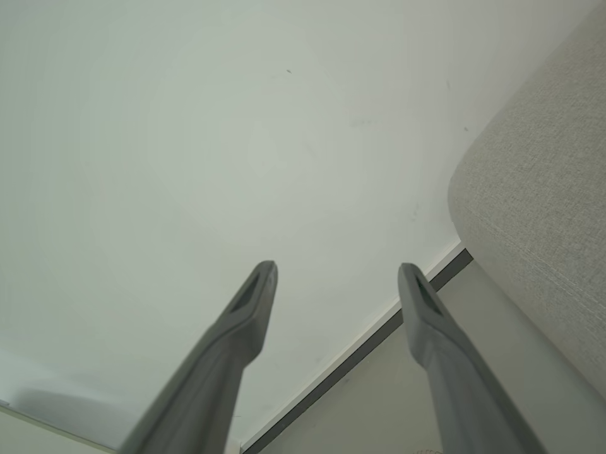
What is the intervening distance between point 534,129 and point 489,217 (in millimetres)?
97

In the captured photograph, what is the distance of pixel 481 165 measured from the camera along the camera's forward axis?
0.35 meters

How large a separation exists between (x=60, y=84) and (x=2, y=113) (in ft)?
0.45

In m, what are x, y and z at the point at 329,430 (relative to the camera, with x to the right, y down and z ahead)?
(0.070, 0.563, 0.799)

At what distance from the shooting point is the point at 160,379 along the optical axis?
89.3cm

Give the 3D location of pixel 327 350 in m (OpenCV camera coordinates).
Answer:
(0.069, 0.357, 0.857)

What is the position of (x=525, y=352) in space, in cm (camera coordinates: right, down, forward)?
(40.1, 22.7, 49.0)

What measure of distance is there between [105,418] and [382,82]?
124.8cm

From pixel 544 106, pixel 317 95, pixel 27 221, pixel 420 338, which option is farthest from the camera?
pixel 27 221

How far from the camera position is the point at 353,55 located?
1.880 ft

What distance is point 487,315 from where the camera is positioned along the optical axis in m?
0.60

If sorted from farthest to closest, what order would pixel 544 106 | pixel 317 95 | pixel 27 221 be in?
pixel 27 221 > pixel 317 95 > pixel 544 106

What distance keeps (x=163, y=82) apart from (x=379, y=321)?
71.9 centimetres

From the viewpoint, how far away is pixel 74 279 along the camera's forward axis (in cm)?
78.5

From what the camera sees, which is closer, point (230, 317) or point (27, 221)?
point (230, 317)

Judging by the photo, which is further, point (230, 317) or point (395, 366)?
point (395, 366)

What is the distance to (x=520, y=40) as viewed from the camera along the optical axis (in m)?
0.54

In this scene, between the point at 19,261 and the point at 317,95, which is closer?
the point at 317,95

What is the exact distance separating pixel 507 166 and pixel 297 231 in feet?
1.56

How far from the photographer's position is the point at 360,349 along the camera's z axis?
2.779 feet

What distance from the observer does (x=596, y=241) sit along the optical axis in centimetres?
18.5

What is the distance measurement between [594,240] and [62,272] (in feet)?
3.20

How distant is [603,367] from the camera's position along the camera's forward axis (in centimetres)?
17.5
